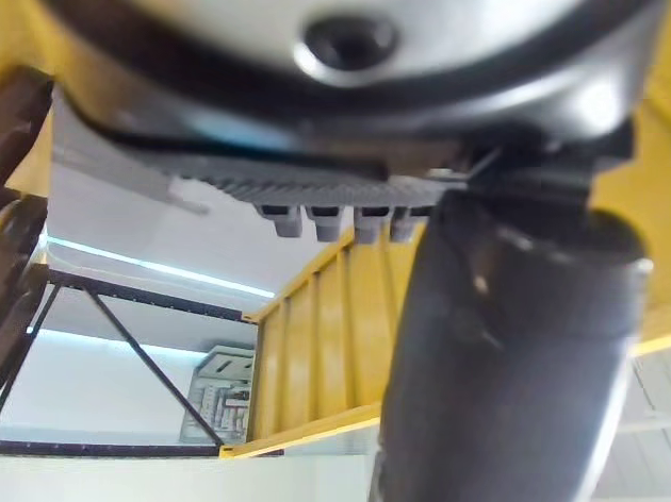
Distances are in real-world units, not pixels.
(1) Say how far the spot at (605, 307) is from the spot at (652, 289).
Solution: Estimated: 6.0 inches.
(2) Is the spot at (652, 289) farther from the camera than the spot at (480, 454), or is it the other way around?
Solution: That would be the spot at (652, 289).
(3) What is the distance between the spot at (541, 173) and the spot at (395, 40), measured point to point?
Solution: Somewhere around 1.1 inches.
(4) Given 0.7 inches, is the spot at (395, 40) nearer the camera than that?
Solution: nope
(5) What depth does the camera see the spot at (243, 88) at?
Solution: Close to 1.7 inches.
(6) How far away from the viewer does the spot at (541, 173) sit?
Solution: That's 1.9 inches.
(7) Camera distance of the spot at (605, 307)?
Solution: Approximately 1.6 inches.
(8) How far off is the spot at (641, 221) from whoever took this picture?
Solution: Estimated at 6.0 inches.
